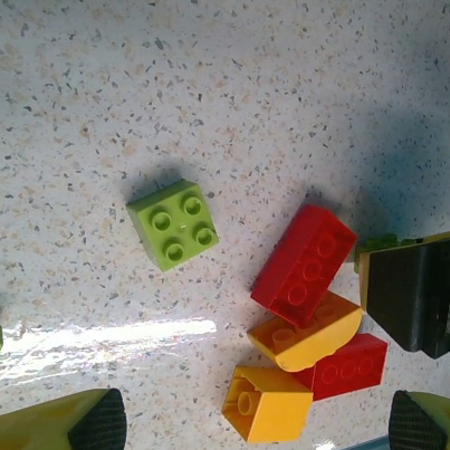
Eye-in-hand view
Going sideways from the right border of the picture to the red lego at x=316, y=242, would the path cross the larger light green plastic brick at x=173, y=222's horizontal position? no
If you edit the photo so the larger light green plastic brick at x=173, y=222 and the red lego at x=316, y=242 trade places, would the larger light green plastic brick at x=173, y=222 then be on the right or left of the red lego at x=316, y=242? right
